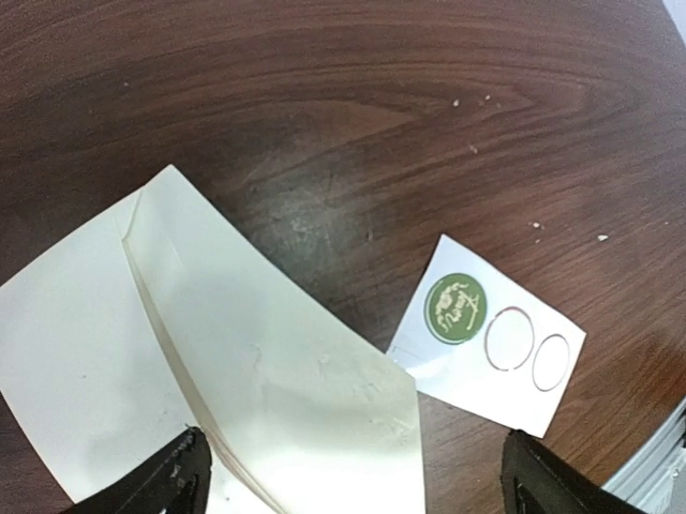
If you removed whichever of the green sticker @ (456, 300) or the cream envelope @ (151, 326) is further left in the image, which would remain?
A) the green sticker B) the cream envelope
A) the green sticker

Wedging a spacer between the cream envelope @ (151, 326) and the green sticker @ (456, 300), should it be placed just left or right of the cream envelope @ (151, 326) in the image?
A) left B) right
B) right

